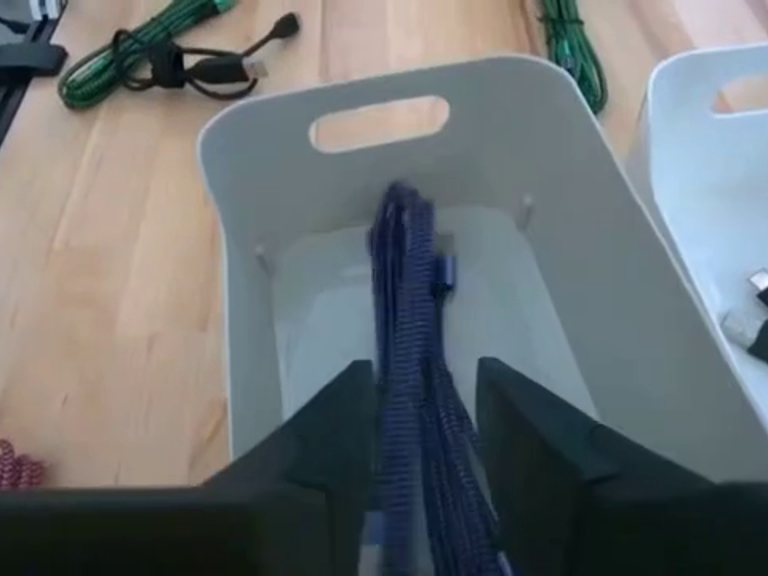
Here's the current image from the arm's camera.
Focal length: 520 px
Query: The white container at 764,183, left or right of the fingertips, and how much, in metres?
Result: right 0.17
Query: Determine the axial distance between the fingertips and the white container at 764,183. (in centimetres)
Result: 15
